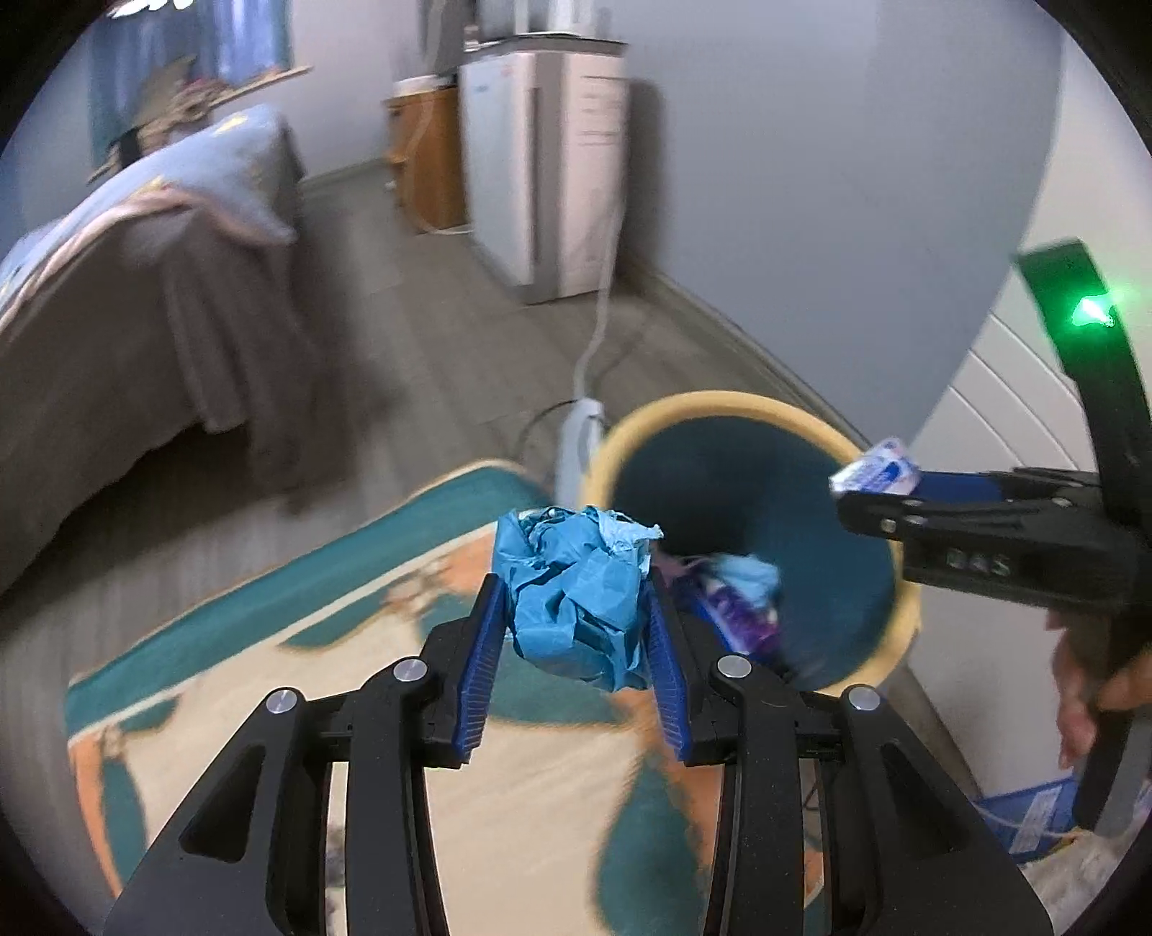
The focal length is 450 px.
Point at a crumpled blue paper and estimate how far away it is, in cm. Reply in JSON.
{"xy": [577, 594], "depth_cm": 10.7}
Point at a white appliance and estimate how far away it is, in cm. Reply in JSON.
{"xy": [555, 165], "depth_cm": 71.1}
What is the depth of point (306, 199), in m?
1.798
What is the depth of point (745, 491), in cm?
41.4
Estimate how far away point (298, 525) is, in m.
0.561
